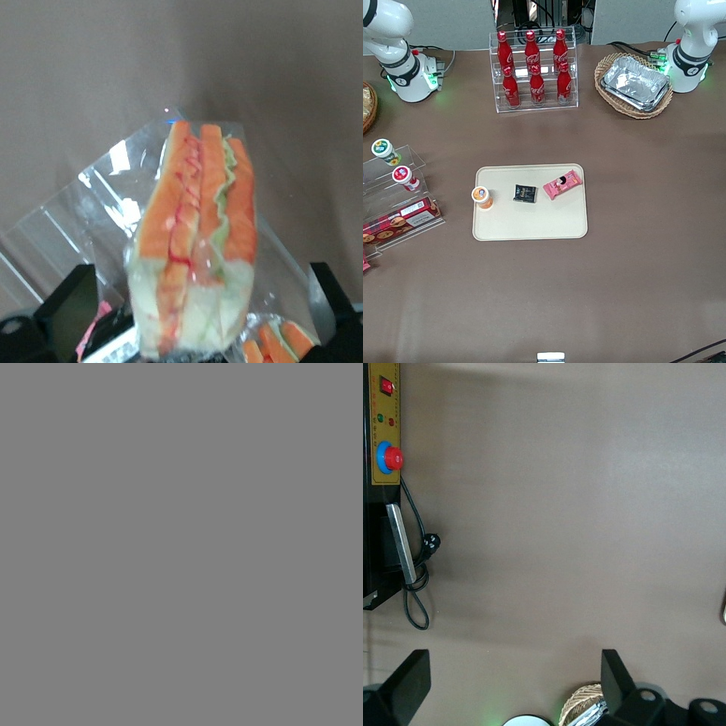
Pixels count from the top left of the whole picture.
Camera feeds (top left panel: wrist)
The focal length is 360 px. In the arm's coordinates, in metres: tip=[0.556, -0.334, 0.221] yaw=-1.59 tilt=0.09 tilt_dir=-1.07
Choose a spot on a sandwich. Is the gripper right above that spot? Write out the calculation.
Sandwich: pixel (195, 244)
Going straight down, the gripper lands at: (206, 266)
Offset right in the picture ~ -0.003 m
Offset up in the picture ~ 0.016 m
Picture right, in the arm's axes = (cos(yaw), sin(yaw)) = (cos(-1.59), sin(-1.59)) = (-0.019, -1.000)
Picture up, in the arm's axes = (-sin(yaw), cos(yaw)) = (1.000, -0.019)
Move = offset right * picture right + offset up * picture up = -0.003 * (-0.019, -1.000) + 0.016 * (1.000, -0.019) = (0.016, 0.003) m
Goal = tip + move = (0.556, -0.334) + (0.016, 0.003) = (0.572, -0.331) m
Length of the move = sqrt(0.016**2 + 0.003**2) = 0.016 m
Lined up (within 0.02 m)? 0.016 < 0.02, so yes
